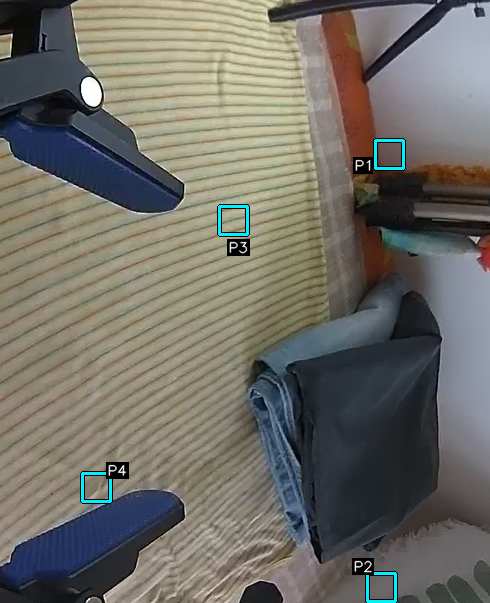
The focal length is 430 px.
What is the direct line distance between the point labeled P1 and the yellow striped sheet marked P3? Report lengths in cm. 25.6
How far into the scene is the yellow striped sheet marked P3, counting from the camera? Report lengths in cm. 33.1
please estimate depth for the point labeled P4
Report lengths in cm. 26.3
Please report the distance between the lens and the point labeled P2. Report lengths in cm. 53.0
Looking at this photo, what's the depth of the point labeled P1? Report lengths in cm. 47.2
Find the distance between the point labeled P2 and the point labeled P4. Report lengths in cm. 52.4
